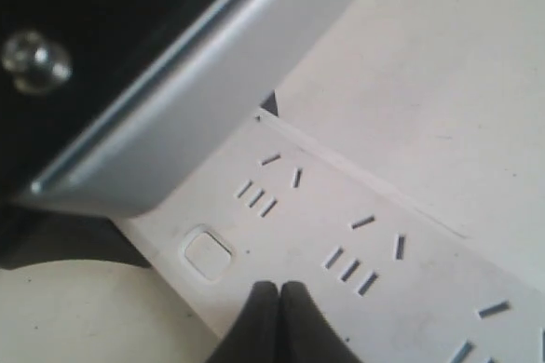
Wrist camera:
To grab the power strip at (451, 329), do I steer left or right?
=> right
